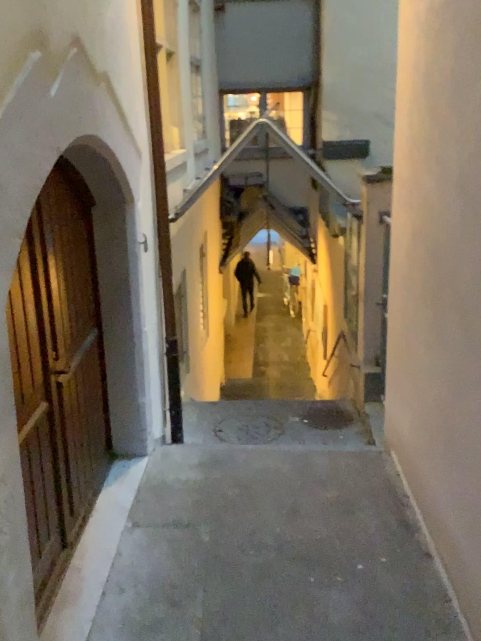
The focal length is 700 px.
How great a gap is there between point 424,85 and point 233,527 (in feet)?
8.68

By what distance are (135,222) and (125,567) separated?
2.17 m

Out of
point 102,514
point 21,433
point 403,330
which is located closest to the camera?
point 21,433

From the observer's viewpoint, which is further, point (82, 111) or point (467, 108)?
point (82, 111)

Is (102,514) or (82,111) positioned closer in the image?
(82,111)

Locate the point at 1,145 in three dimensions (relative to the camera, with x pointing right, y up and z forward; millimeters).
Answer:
(-720, 527, 2115)

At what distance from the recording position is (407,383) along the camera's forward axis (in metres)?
4.42

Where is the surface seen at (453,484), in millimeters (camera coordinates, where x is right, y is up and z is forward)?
(988, -757, 3271)

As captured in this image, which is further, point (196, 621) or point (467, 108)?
point (196, 621)

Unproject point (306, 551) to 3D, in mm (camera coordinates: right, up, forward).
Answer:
(352, -1227, 3767)

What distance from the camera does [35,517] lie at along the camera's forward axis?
3.29m

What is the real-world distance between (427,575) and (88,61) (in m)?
3.04

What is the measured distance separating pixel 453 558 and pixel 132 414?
2436mm

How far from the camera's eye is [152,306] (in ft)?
16.3

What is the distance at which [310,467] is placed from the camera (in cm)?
477

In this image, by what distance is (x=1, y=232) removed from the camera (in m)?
2.11

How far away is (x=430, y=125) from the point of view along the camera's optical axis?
3601 millimetres

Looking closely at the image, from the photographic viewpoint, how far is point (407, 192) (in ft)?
14.0

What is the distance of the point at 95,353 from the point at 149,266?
721 millimetres

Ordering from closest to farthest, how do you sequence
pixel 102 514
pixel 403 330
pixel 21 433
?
pixel 21 433, pixel 102 514, pixel 403 330

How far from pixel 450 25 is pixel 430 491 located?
2329 mm

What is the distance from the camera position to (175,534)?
3967mm

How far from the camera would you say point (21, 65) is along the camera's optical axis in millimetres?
2298
